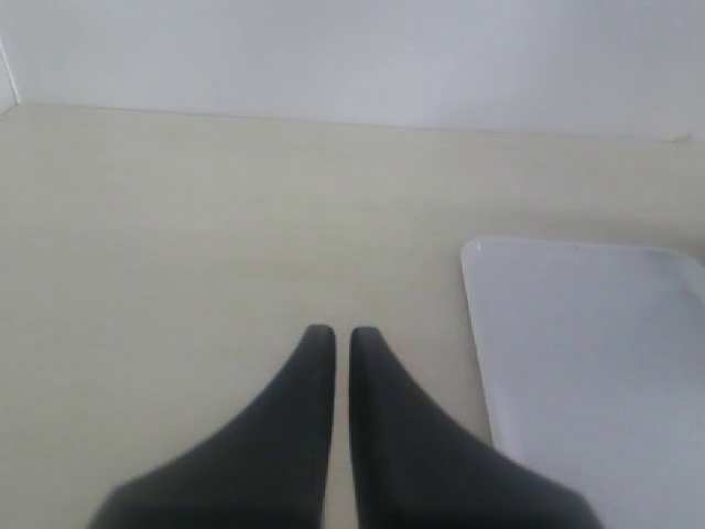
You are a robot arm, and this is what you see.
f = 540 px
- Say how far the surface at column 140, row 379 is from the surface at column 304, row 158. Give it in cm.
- 33.5 cm.
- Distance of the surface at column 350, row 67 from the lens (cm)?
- 64.9 cm.
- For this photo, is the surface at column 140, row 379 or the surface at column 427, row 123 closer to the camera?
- The surface at column 140, row 379.
